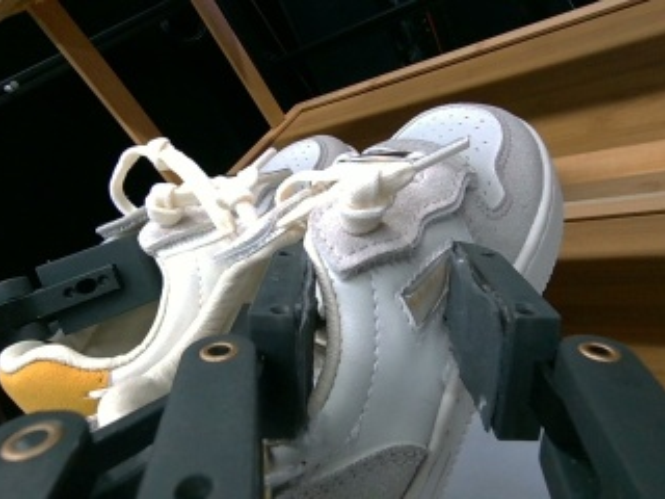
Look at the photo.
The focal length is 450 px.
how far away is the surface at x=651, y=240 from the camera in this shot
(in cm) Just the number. 36.8
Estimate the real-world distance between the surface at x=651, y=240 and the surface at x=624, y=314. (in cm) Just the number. 8.5
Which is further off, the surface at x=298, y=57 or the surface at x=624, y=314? surface at x=298, y=57
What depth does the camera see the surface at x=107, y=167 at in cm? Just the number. 110.7
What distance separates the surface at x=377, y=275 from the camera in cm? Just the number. 9.5
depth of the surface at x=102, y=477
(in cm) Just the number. 6.3
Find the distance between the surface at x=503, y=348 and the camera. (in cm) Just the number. 7.2
